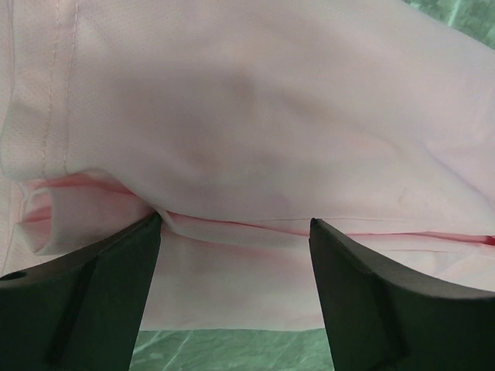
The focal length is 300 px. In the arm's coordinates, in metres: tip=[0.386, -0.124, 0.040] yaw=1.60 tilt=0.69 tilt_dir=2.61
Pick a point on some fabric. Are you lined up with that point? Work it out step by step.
Fabric: pixel (246, 120)
Where the gripper would land if lowered vertically: (221, 209)
Offset right in the image ≈ 0.016 m
Offset up in the image ≈ 0.047 m
Image right, in the arm's axes = (cos(yaw), sin(yaw)) = (cos(1.60), sin(1.60)) = (-0.029, 1.000)
Image up, in the arm's axes = (-sin(yaw), cos(yaw)) = (-1.000, -0.029)
Move = offset right * image right + offset up * image up = 0.016 * (-0.029, 1.000) + 0.047 * (-1.000, -0.029) = (-0.047, 0.015) m
Goal = tip + move = (0.386, -0.124) + (-0.047, 0.015) = (0.339, -0.109) m
Distance to move = sqrt((-0.047)^2 + 0.015^2) = 0.049 m
Lined up (within 0.02 m)? 0.049 >= 0.02, so no
